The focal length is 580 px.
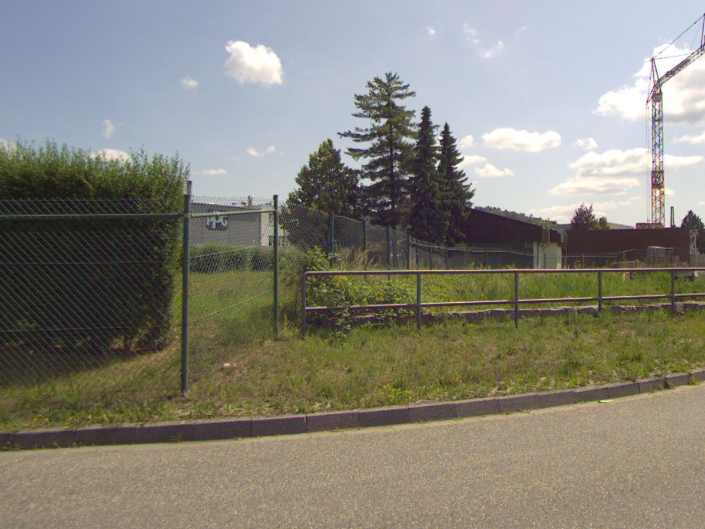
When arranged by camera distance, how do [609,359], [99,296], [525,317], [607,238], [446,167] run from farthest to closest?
[607,238] → [446,167] → [525,317] → [99,296] → [609,359]

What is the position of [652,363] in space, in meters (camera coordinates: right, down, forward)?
(3.84, 1.22, 7.23)

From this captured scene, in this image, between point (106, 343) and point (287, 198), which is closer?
point (106, 343)

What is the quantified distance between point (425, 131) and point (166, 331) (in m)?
44.3

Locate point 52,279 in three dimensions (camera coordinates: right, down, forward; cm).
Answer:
(-390, 18, 783)

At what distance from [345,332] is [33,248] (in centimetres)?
424

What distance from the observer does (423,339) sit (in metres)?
8.42

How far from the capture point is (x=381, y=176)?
2160 inches

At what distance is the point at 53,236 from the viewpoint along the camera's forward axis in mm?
7685

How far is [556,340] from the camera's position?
8.74 m

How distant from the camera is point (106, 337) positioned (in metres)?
8.01

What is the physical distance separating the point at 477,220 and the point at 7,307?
47.0m

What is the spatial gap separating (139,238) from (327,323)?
9.83ft

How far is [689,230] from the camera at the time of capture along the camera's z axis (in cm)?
5750

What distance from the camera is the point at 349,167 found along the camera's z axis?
54.5m

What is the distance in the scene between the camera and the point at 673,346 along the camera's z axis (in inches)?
336

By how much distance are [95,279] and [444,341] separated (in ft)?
15.8

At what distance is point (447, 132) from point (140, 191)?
160ft

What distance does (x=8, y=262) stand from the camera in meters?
7.74

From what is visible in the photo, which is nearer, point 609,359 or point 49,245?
point 609,359

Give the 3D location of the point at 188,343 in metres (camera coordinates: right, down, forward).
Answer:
(-2.22, 1.02, 8.05)

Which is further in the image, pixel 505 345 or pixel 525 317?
pixel 525 317

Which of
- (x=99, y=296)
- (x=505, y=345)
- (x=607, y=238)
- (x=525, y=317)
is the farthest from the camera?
(x=607, y=238)
